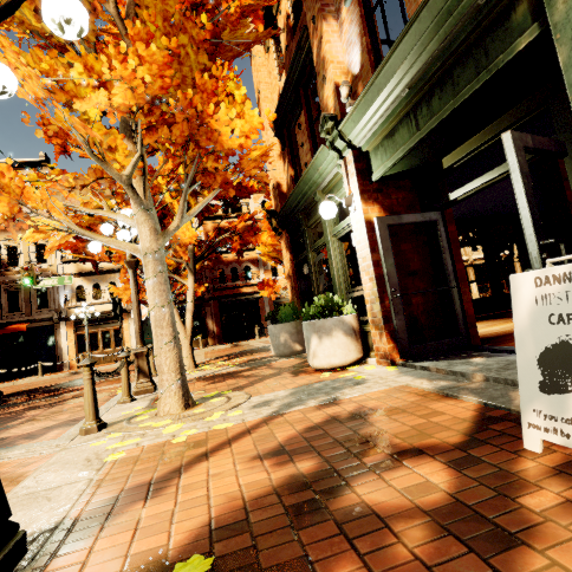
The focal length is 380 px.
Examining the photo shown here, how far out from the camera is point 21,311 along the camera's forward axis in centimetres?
2537

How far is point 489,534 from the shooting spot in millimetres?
1553

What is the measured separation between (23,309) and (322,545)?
29138 millimetres

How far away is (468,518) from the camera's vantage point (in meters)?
1.69

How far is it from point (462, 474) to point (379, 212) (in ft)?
14.8

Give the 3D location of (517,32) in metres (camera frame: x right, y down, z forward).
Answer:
(1.98, -2.18, 3.02)

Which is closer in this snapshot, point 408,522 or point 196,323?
point 408,522

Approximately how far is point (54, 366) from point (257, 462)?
88.4 ft

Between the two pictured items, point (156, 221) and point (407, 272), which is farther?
point (407, 272)

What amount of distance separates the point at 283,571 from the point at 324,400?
2.78m

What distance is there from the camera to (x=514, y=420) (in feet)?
8.96

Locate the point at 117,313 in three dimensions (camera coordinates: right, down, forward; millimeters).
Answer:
(-3646, 576, 8539)

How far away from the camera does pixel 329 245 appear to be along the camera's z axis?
777 centimetres

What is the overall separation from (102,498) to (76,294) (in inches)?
1053

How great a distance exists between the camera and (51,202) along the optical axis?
16.0 ft

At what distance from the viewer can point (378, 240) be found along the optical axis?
5.64m

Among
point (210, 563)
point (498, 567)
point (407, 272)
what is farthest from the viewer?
point (407, 272)

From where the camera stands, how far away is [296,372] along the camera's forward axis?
697 centimetres

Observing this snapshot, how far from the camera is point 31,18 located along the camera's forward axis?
4.56m

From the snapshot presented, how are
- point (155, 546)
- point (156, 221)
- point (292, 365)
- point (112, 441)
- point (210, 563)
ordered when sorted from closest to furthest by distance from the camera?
point (210, 563)
point (155, 546)
point (112, 441)
point (156, 221)
point (292, 365)

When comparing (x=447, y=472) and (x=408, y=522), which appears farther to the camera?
(x=447, y=472)

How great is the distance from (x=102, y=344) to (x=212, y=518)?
26657 mm

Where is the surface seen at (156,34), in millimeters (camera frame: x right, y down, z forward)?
(-1544, -3029, 4502)
